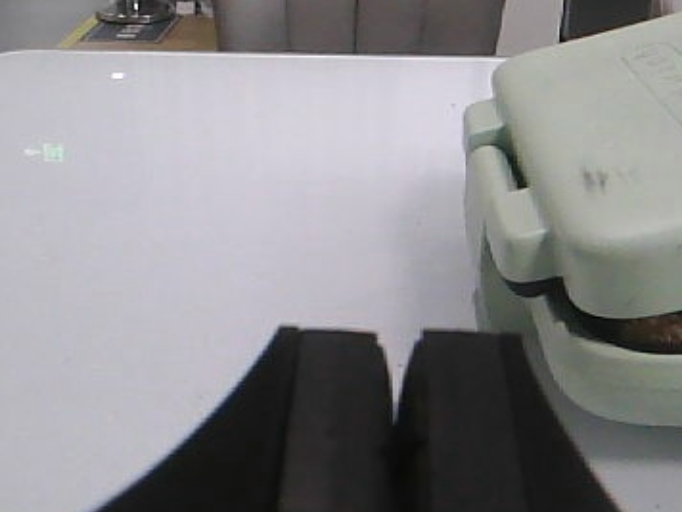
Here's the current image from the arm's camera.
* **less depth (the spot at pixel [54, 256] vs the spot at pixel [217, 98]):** the spot at pixel [54, 256]
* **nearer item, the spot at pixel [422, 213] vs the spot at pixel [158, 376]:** the spot at pixel [158, 376]
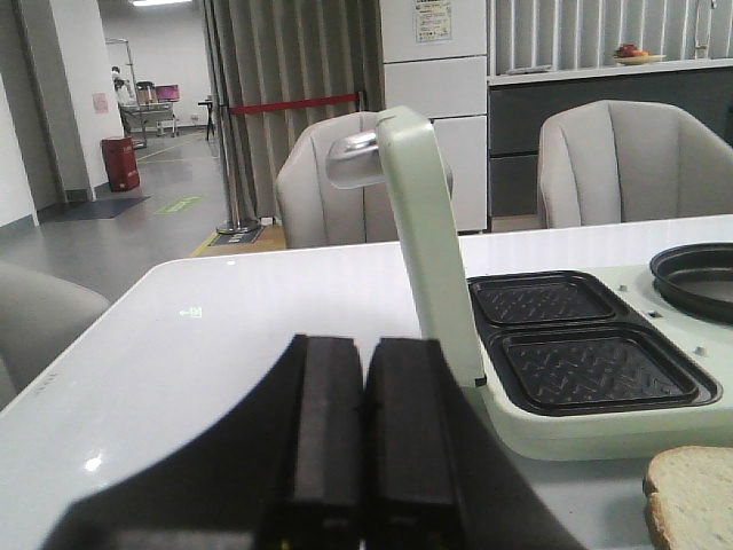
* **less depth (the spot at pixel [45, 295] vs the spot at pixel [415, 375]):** the spot at pixel [415, 375]
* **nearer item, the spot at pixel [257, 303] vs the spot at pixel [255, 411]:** the spot at pixel [255, 411]
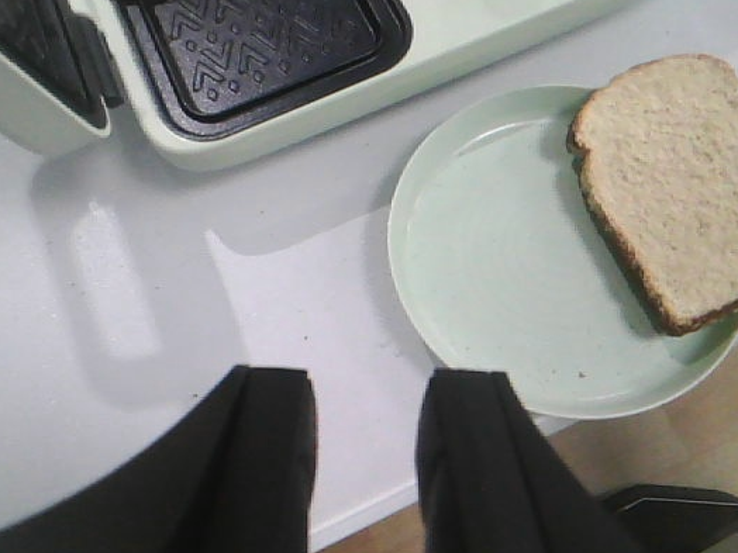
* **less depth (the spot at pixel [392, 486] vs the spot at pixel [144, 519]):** the spot at pixel [144, 519]
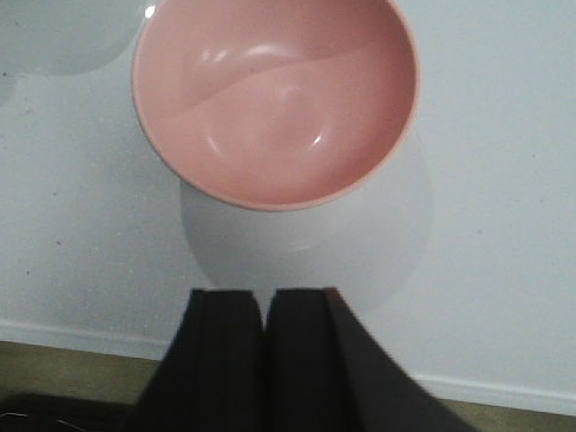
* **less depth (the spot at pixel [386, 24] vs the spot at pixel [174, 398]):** the spot at pixel [174, 398]
